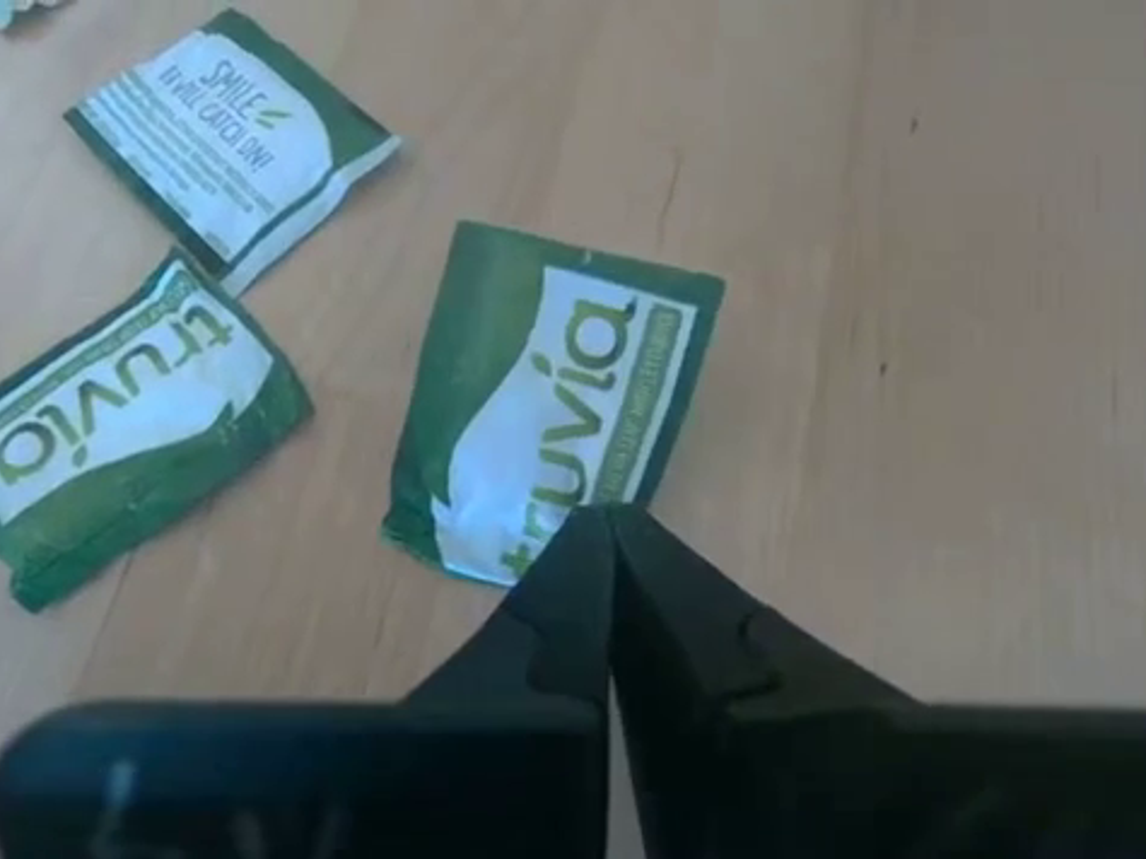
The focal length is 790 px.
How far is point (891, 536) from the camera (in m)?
0.11
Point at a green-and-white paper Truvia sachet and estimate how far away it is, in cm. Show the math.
Pixel: (551, 396)
Edge pixels: (499, 586), (590, 251)
Apparent span = √((590 - 499)² + (586 - 251)²) = 347 px
Physical span ≈ 5.0 cm
Depth = focal length × physical span / apparent span = 790 × 5.0 / 347 = 11.4 cm
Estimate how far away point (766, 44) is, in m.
0.14
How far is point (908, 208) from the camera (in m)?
0.13
